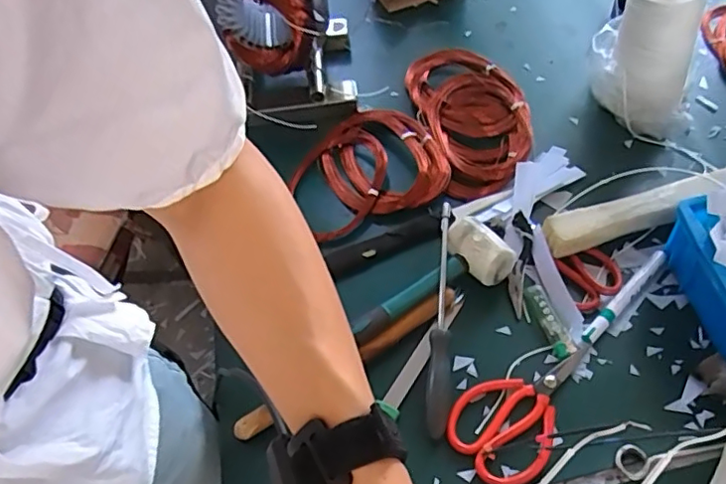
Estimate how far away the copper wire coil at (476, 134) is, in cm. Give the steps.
Endpoints: (444, 49), (499, 191)
Actual size ≈ 19.3 cm
Apparent size = √((499 − 444)² + (191 − 49)²) = 152 px
Focal length ≈ 580 px
Distance = focal length × actual size ÷ apparent size = 580 × 19.3 ÷ 152 = 73.6 cm
